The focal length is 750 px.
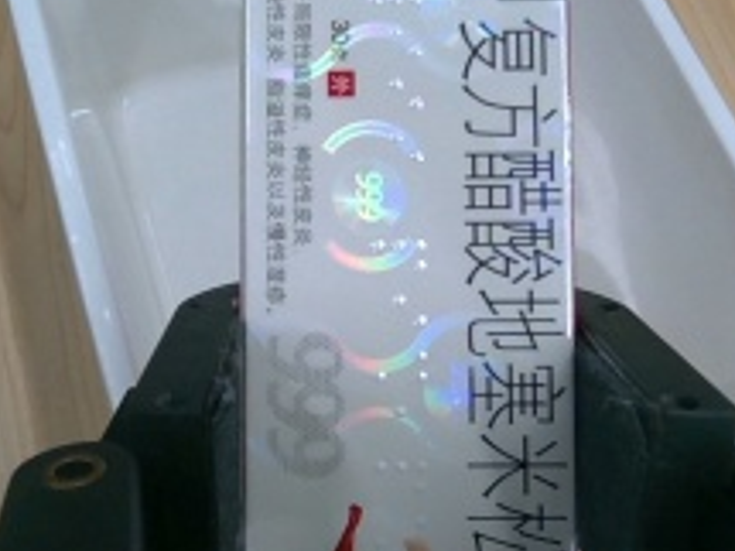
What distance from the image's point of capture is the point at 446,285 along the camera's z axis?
9.0cm

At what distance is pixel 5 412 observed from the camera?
28.3cm

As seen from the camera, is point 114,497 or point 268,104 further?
point 268,104

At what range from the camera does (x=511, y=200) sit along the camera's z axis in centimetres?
9.1

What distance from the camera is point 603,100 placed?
9.73 inches

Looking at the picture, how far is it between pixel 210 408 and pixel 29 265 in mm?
264

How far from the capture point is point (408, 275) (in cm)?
9.0

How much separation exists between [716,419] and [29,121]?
1.076ft

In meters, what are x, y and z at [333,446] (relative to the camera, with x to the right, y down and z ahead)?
(-0.004, 0.020, 0.087)

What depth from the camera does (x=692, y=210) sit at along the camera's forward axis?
0.736 ft

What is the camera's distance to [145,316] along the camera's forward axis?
0.991 feet

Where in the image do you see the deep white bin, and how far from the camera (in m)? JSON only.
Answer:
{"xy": [705, 213], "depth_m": 0.219}

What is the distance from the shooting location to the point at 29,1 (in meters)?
0.196

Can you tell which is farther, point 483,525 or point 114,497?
point 483,525

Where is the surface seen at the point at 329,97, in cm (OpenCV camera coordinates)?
(-0.5, -2.2, 9.1)
